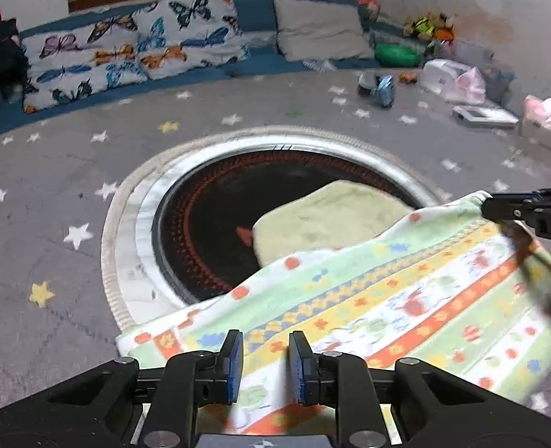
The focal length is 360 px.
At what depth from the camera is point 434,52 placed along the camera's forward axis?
1.685 m

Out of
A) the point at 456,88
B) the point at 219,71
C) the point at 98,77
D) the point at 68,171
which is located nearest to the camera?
the point at 68,171

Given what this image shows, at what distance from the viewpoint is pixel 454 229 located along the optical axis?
0.254 m

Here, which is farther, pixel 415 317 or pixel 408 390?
pixel 415 317

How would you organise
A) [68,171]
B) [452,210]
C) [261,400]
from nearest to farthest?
[261,400]
[452,210]
[68,171]

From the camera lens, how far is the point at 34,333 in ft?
0.586

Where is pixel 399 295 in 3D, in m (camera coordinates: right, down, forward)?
(0.074, 0.042, 0.199)

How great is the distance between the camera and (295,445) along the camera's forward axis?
0.057 meters

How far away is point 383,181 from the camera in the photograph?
340 millimetres

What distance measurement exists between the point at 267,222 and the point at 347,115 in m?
0.254

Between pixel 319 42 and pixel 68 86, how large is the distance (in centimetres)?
140.6

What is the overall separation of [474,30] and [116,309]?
2.281 metres

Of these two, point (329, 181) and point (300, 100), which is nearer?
point (329, 181)

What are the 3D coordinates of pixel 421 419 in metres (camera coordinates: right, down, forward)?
(0.034, 0.044, 0.066)

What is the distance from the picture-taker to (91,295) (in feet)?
0.678

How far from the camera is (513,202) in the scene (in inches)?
9.06

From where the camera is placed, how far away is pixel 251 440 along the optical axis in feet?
0.192

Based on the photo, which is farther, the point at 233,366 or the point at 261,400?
the point at 261,400

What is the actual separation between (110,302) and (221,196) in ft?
0.443

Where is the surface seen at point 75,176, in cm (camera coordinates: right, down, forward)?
(-20.0, -5.1, 31.1)

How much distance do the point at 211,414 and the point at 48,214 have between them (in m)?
0.233

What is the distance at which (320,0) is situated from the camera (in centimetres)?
192.1

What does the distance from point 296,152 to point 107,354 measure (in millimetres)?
271
